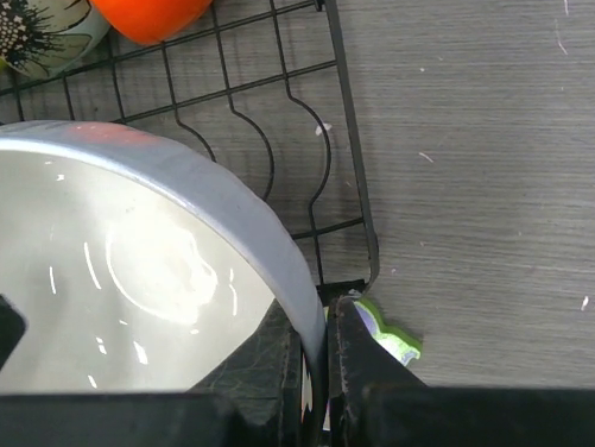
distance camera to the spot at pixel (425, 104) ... 11.8in.
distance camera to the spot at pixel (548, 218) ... 11.3in.
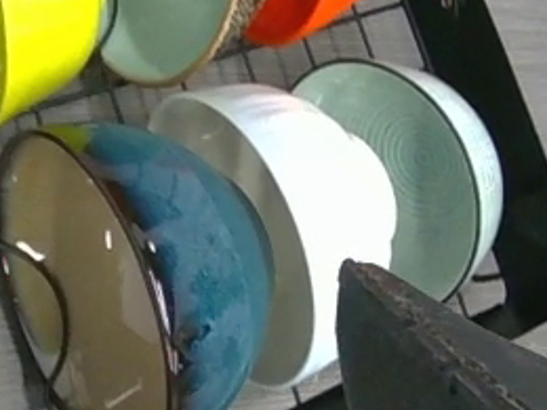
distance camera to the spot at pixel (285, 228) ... 12.3in.
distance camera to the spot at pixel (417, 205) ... 14.8in.
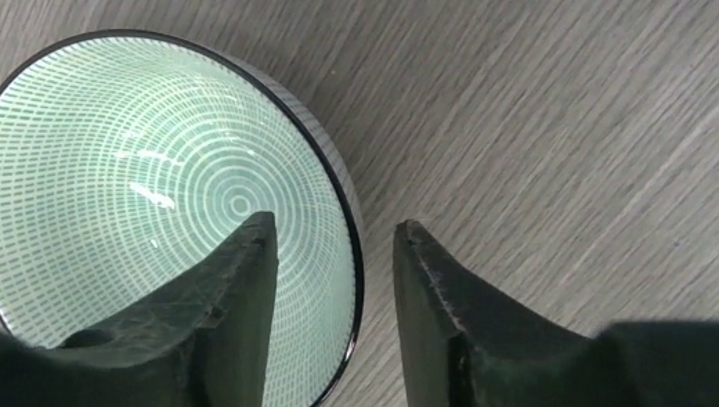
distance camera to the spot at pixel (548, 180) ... 7.0in.
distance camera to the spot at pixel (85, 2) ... 7.8in.
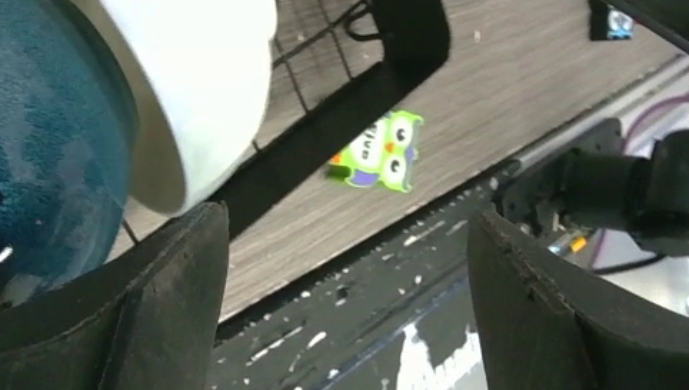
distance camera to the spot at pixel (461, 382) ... 18.2in.
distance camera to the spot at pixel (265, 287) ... 13.3in.
